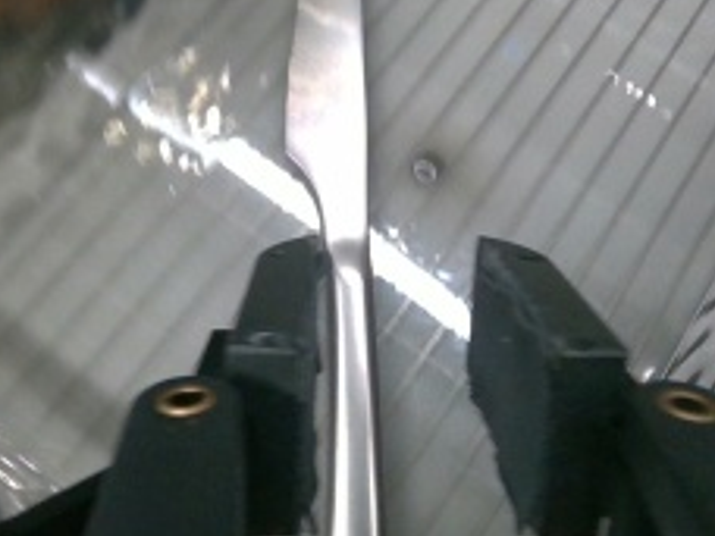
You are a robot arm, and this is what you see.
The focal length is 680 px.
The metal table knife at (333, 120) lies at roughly 0.17 m from the camera.
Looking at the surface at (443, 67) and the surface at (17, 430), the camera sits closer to the surface at (17, 430).
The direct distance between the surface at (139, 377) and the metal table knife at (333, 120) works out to 0.08 m.
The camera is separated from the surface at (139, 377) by 0.16 m.
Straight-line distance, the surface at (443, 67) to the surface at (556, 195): 0.05 m.
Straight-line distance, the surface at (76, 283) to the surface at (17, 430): 0.04 m.
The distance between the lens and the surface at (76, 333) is 0.16 m.
